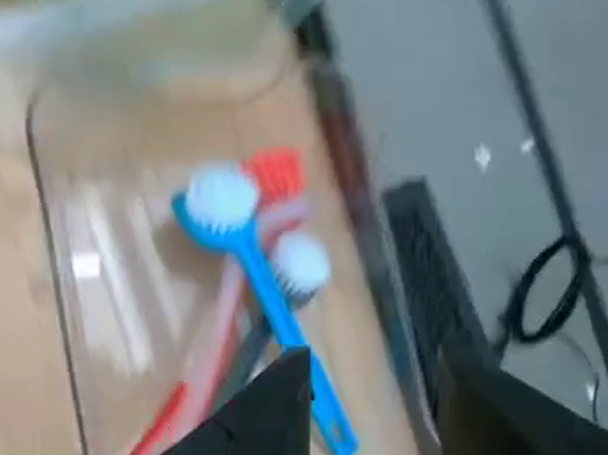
tcp to the blue long-handled brush seen at <277, 309> along the approach axis, how far
(in centimetres) -> 19.5 cm.
State the lateral offset of the blue long-handled brush seen at <277, 309> with respect to the gripper tips. (in centimetres) -> 3.1 cm to the left.
